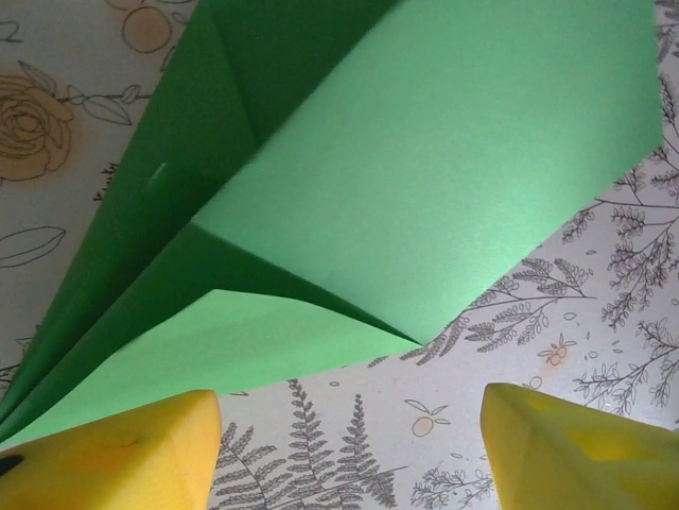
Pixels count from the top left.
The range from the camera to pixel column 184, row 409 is 80 mm.
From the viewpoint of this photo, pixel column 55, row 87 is 107 mm away.
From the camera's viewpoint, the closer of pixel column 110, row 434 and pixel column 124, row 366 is pixel column 110, row 434.
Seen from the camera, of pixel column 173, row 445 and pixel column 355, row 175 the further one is pixel column 355, row 175.
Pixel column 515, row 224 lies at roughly 128 mm from the camera.
